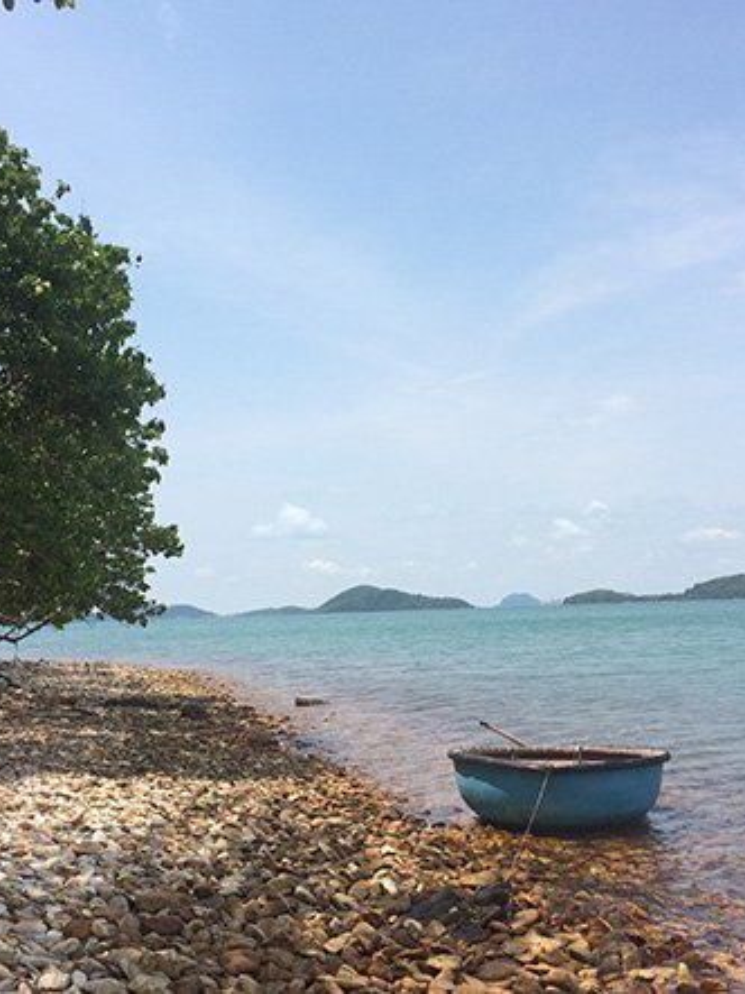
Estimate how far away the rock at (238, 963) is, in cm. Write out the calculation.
Edges: (221, 961), (258, 961)
True span ≈ 32.3 cm
Span in pixels = 258 - 221 = 37 px
Focal length ≈ 990 px
Distance = focal length · true span / span in pixels = 990 · 32.3 / 37 = 864.2 cm
